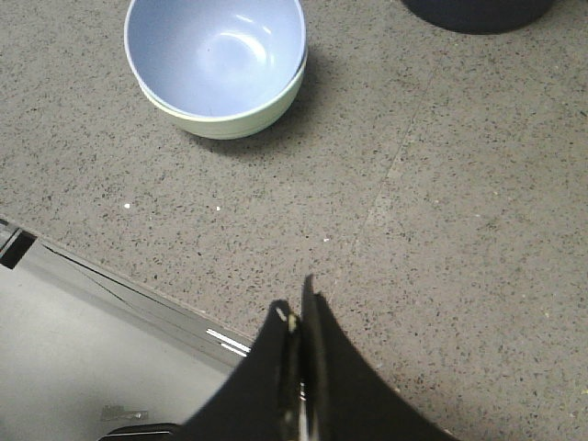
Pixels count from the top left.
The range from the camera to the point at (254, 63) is 15in.
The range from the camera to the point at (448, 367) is 11in.
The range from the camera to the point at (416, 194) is 14in.
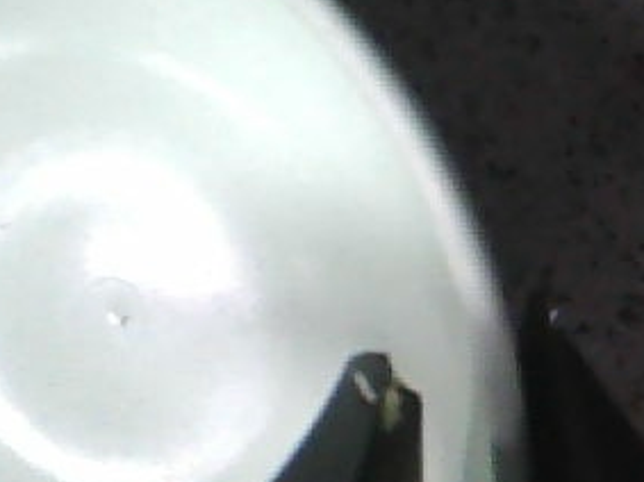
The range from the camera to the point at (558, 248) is 6in.
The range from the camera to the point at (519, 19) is 6in.
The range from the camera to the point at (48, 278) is 6in.
